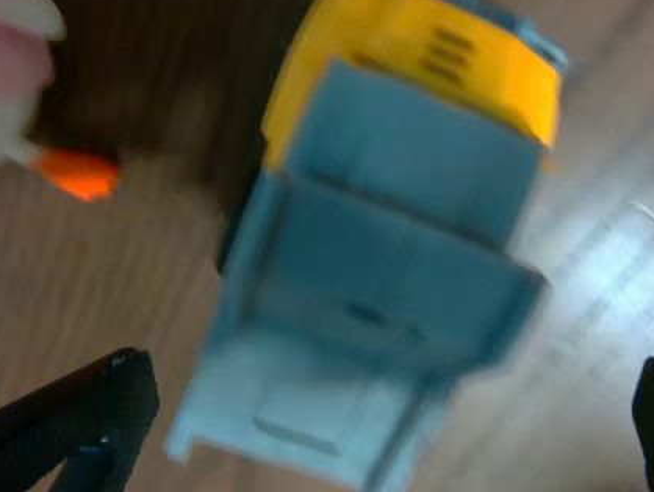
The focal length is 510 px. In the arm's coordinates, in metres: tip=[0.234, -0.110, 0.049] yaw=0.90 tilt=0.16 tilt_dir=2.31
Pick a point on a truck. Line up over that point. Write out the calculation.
Truck: at (385, 226)
Going straight down, the gripper lands at: (386, 394)
Gap right in the picture: about -0.001 m
Gap up in the picture: about 0.035 m
Picture right, in the arm's axes = (cos(yaw), sin(yaw)) = (cos(0.90), sin(0.90)) = (0.622, 0.783)
Picture up, in the arm's axes = (-sin(yaw), cos(yaw)) = (-0.783, 0.622)
Move = gap right * picture right + gap up * picture up = -0.001 * (0.622, 0.783) + 0.035 * (-0.783, 0.622) = (-0.028, 0.021) m
New position = tip + move = (0.234, -0.110) + (-0.028, 0.021) = (0.206, -0.089) m
Length of the move = sqrt((-0.028)^2 + 0.021^2) = 0.035 m
Lined up before the move (within 0.02 m)? 0.035 >= 0.02, so no
